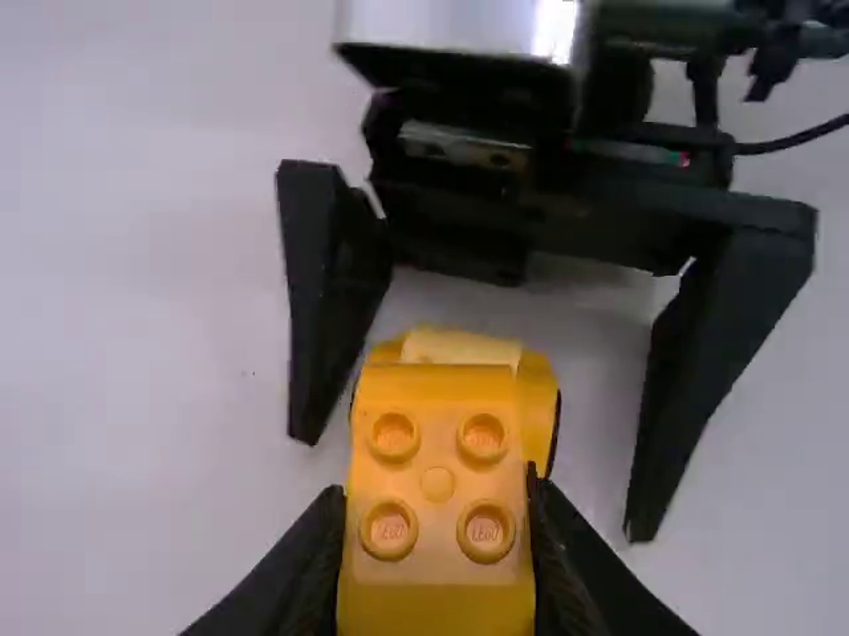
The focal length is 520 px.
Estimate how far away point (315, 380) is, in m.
0.150
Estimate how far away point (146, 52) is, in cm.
30.3
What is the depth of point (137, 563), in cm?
15.4
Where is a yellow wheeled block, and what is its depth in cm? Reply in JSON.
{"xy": [455, 407], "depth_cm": 9.9}
